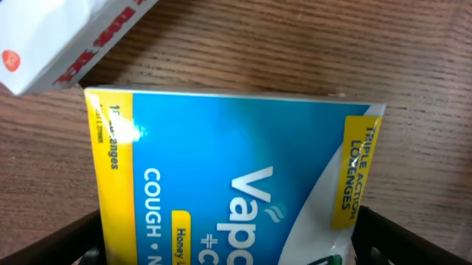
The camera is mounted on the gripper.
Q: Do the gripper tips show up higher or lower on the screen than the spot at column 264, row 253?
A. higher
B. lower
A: A
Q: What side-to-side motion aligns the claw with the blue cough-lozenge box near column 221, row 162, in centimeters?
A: 0.3 cm left
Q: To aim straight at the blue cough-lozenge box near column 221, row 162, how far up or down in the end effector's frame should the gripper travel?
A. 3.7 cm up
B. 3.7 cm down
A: A
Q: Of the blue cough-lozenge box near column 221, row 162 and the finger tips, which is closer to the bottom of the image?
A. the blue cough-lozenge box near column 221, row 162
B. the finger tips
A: B
